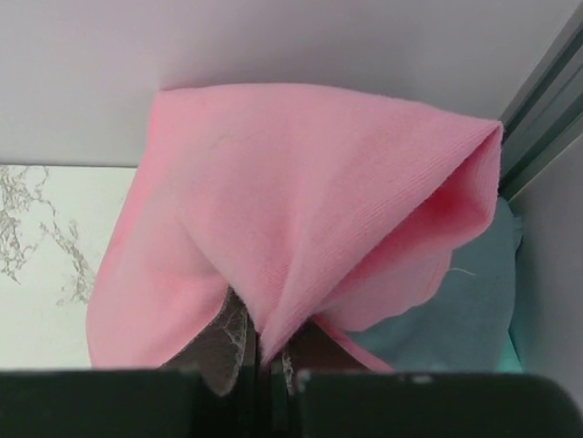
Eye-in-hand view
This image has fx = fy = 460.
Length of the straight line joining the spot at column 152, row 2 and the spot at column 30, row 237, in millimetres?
Estimated: 267 millimetres.
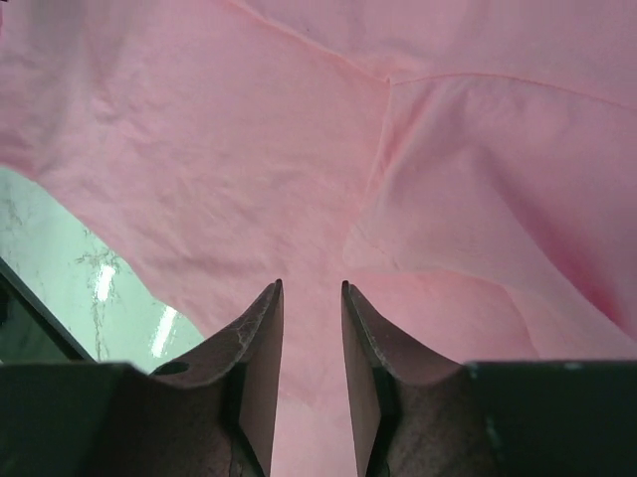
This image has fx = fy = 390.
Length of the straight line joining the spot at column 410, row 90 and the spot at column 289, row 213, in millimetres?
Estimated: 106 millimetres.
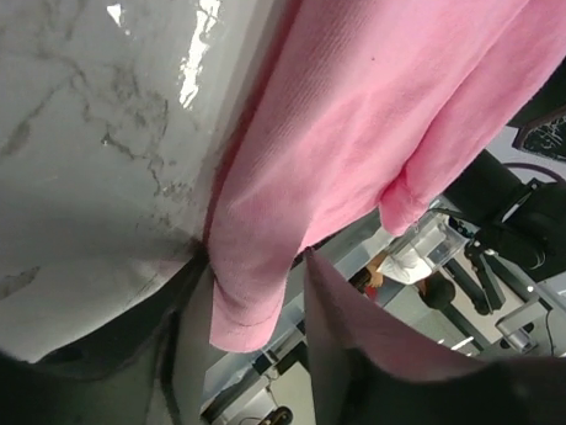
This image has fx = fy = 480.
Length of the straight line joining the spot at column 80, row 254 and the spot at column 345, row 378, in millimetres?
Estimated: 54 millimetres.
